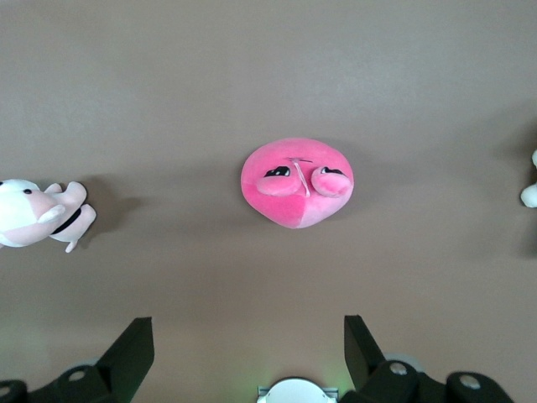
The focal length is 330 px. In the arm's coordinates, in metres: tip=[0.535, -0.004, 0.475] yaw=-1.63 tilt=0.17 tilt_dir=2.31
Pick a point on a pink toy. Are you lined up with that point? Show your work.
Pink toy: at (297, 180)
Spot straight below the gripper: (285, 197)
Offset right in the picture ≈ 0.016 m
Offset up in the picture ≈ 0.022 m
Picture right, in the arm's axes = (cos(yaw), sin(yaw)) = (cos(-1.63), sin(-1.63)) = (-0.059, -0.998)
Picture up, in the arm's axes = (-sin(yaw), cos(yaw)) = (0.998, -0.059)
Move = offset right * picture right + offset up * picture up = 0.016 * (-0.059, -0.998) + 0.022 * (0.998, -0.059) = (0.021, -0.017) m
Goal = tip + move = (0.535, -0.004) + (0.021, -0.017) = (0.556, -0.021) m
Distance to move = sqrt(0.021^2 + (-0.017)^2) = 0.027 m
Lined up (within 0.02 m)? 0.027 >= 0.02, so no
